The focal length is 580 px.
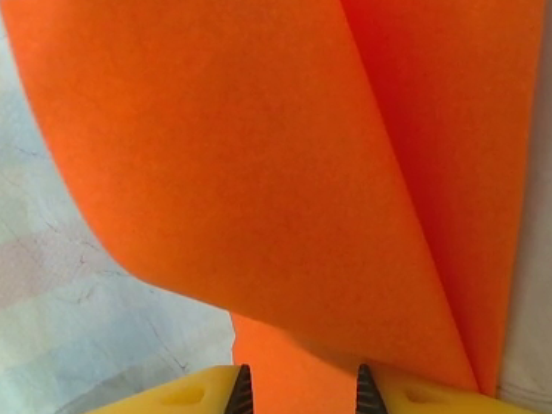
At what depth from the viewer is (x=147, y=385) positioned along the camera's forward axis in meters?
0.16

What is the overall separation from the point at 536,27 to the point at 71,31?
0.173 feet

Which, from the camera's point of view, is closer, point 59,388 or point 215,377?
point 215,377

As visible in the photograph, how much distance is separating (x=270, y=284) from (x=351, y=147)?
0.02 meters

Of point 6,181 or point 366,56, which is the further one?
point 6,181

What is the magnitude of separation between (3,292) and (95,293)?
3.80 inches

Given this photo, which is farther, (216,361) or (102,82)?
(216,361)

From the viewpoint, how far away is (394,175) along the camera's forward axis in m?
0.07

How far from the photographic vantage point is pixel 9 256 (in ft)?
0.73

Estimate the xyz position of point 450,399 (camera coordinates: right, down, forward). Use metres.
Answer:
(0.023, 0.025, 0.076)

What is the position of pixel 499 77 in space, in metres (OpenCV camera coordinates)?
(0.024, -0.014, 0.061)

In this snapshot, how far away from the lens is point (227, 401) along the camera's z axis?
3.05 inches

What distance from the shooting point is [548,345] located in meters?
0.07

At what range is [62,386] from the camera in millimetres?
222

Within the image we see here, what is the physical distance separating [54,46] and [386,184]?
0.145 ft

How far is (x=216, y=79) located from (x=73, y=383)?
17.6cm

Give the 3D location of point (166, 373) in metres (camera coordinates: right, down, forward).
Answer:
(-0.028, 0.042, 0.152)

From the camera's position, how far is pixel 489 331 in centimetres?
7.3

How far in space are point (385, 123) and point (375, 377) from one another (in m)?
0.04

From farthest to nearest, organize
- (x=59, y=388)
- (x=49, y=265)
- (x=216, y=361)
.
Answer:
(x=59, y=388) → (x=49, y=265) → (x=216, y=361)

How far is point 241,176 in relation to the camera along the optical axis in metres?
0.07

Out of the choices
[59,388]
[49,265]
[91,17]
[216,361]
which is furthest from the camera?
[59,388]

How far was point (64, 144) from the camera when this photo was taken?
76 millimetres
